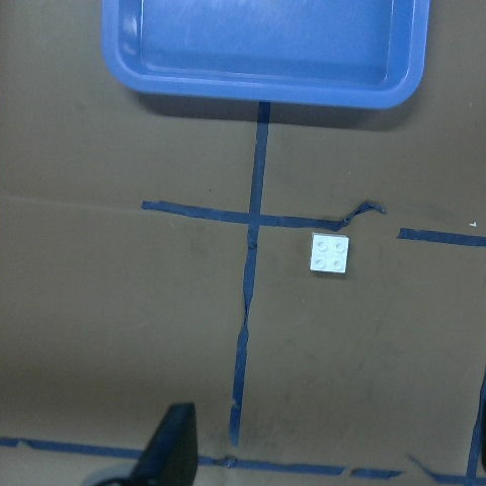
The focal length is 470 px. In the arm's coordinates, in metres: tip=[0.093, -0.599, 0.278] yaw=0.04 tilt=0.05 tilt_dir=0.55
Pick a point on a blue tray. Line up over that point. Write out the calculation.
Blue tray: pixel (338, 53)
Going straight down, the gripper lands at: (303, 285)
Offset right in the picture: about 0.034 m
Offset up in the picture: about 0.209 m
Picture right, in the arm's axes = (cos(yaw), sin(yaw)) = (cos(0.04), sin(0.04)) = (0.999, 0.040)
Picture up, in the arm's axes = (-sin(yaw), cos(yaw)) = (-0.040, 0.999)
Move = offset right * picture right + offset up * picture up = 0.034 * (0.999, 0.040) + 0.209 * (-0.040, 0.999) = (0.026, 0.210) m
Target = tip + move = (0.093, -0.599) + (0.026, 0.210) = (0.119, -0.389) m
Length of the move = sqrt(0.026^2 + 0.210^2) = 0.212 m
Already lined up (within 0.02 m)? 0.212 >= 0.02, so no
